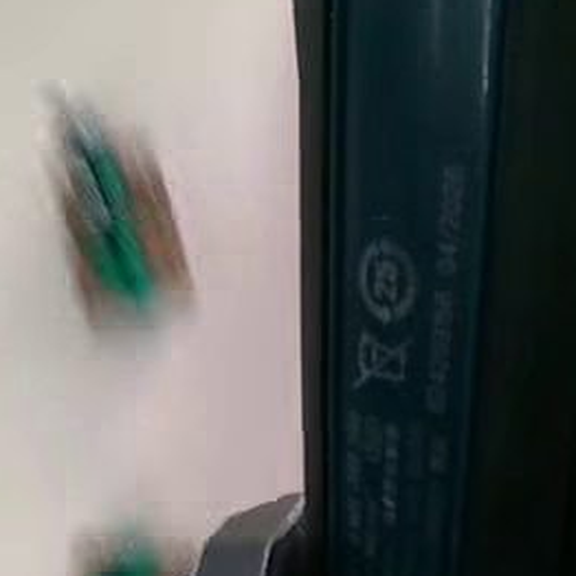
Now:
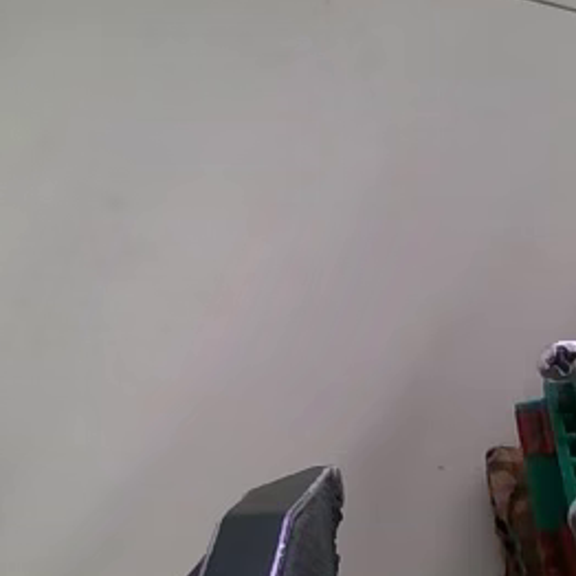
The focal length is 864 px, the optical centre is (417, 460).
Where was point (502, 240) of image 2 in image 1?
[101, 59]
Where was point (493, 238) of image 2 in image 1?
[96, 58]
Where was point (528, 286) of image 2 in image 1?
[119, 87]
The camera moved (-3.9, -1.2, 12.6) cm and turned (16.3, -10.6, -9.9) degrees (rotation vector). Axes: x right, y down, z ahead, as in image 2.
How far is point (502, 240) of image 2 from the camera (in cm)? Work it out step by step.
Match in image 1: (101, 59)
Lens distortion: small
Corrected for the turn = (101, 59) rotated by (-16.3, 10.6, 9.9) degrees = (335, 310)
Shift in x = 335 - 502 = -167 px
Pixels from centre = 335 - 417 = -82 px
Depth = (focal length * move right - pixels from centre * move ahead) / shift = (864 * (-3.9) - (-82) * 12.6) / (-167) = (-3369.6 - (-1033.2)) / (-167) = -2336.4 / (-167) = 14.0 cm
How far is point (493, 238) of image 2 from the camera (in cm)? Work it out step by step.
Match in image 1: (96, 58)
Lens distortion: small
Corrected for the turn = (96, 58) rotated by (-16.3, 10.6, 9.9) degrees = (331, 309)
Shift in x = 331 - 493 = -162 px
Pixels from centre = 331 - 417 = -86 px
Depth = (focal length * move right - pixels from centre * move ahead) / shift = (864 * (-3.9) - (-86) * 12.6) / (-162) = (-3369.6 - (-1083.6)) / (-162) = -2286 / (-162) = 14.1 cm
